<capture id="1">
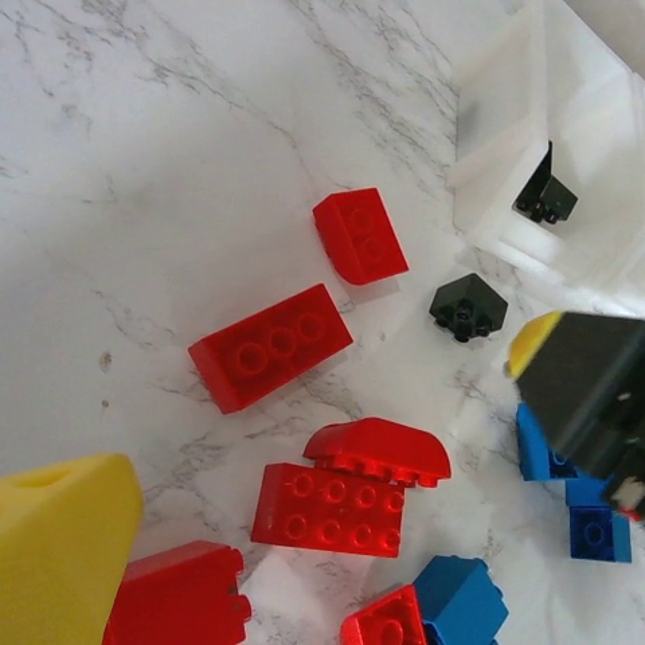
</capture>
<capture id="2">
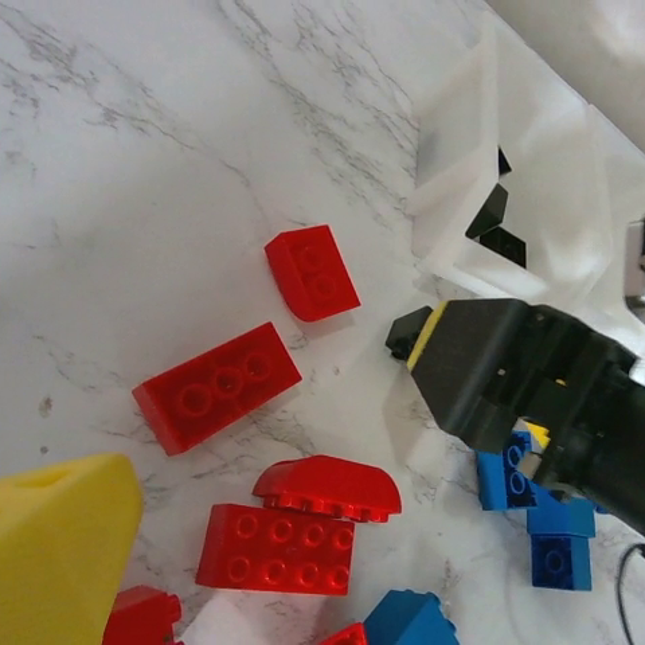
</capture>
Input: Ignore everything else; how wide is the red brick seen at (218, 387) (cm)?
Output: Roughly 3.1 cm
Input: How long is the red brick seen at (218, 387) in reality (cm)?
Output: Roughly 6.6 cm
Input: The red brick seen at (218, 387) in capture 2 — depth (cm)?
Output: Roughly 22.3 cm
